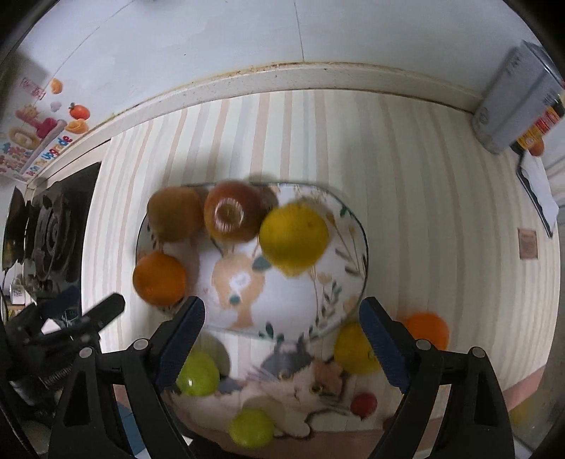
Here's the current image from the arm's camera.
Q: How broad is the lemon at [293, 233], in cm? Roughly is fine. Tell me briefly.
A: The true width of the lemon at [293, 233] is 6 centimetres.
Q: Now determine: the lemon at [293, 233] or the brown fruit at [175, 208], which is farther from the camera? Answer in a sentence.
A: Depth comparison of the lemon at [293, 233] and the brown fruit at [175, 208]: the farther is the brown fruit.
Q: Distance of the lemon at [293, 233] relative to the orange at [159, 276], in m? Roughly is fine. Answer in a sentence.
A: The distance from the orange at [159, 276] to the lemon at [293, 233] is 0.14 metres.
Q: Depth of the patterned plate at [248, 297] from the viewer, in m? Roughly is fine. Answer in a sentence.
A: Relative to the camera, the patterned plate at [248, 297] sits at a depth of 0.23 metres.
